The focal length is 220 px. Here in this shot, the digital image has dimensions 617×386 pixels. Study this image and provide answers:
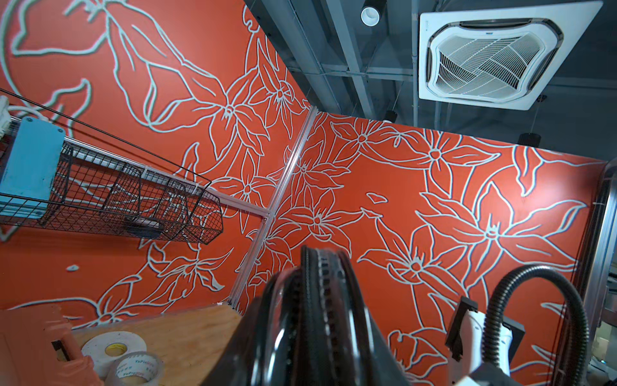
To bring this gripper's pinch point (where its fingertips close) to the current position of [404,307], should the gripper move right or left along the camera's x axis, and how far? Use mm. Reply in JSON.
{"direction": "right", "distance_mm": 309}

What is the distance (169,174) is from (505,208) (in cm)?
100.8

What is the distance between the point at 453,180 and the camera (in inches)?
29.97

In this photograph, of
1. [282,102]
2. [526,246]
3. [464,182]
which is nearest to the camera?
[526,246]

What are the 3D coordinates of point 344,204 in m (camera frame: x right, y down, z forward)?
(0.136, 0.069, 0.910)

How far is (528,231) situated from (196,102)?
1038 mm

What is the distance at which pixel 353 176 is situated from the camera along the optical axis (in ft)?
3.045

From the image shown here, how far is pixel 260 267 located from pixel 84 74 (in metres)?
0.826

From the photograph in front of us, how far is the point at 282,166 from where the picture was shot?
1.039 m

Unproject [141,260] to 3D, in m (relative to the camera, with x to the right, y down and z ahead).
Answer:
(-0.496, 0.200, 0.626)

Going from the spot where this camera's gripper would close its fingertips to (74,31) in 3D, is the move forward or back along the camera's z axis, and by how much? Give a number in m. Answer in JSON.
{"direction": "forward", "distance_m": 0.310}

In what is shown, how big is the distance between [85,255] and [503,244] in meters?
1.137

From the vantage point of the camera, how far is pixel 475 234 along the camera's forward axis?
2.273 feet

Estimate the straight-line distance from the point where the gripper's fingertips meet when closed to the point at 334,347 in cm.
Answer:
4.0

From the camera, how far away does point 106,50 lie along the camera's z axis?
0.447m

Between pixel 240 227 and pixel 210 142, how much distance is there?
374mm

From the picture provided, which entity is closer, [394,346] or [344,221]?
[394,346]

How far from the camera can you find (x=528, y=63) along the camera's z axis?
5.239 feet

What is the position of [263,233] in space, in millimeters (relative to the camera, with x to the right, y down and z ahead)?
(-229, 205, 1024)

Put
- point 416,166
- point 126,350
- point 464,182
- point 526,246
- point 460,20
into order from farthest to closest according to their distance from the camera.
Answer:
point 460,20 → point 416,166 → point 464,182 → point 526,246 → point 126,350

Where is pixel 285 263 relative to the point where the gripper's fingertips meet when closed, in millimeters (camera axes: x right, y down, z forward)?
(-116, 265, 855)

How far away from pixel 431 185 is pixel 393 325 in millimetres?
472

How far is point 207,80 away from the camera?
2.072 ft

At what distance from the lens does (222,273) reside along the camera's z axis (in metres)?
0.907

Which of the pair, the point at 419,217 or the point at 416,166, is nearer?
the point at 419,217

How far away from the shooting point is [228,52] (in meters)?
0.657

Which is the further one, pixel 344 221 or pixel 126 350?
pixel 344 221
